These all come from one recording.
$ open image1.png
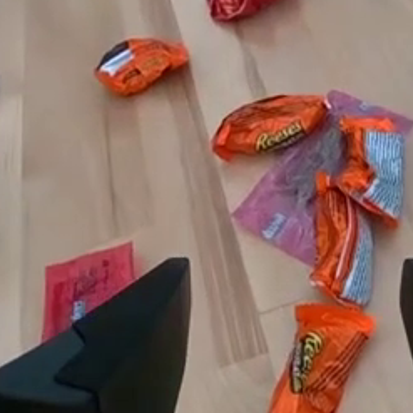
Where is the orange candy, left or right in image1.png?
Left
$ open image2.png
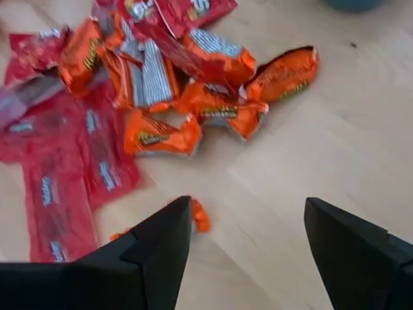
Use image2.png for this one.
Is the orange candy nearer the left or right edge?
Right
